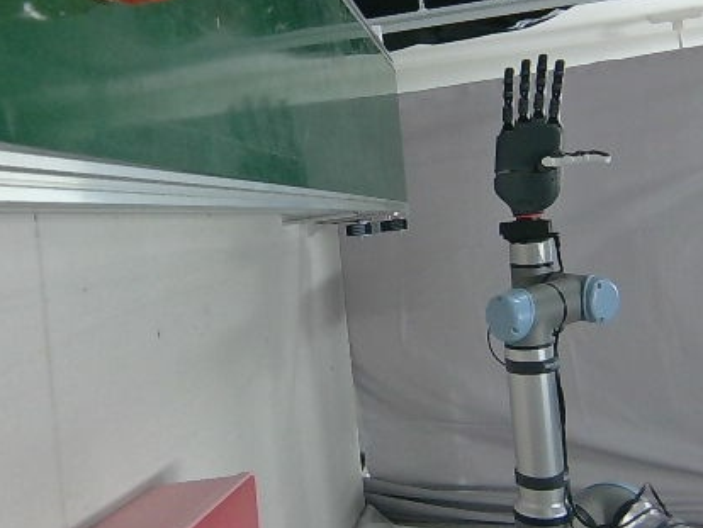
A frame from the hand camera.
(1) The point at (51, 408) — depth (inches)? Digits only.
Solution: 25.3
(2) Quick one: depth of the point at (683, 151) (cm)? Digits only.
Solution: 163.1
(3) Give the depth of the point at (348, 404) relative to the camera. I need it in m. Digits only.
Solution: 1.773
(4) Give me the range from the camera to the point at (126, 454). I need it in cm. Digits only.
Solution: 75.9
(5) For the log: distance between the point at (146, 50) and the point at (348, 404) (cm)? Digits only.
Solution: 145.5
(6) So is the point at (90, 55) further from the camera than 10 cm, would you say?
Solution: Yes
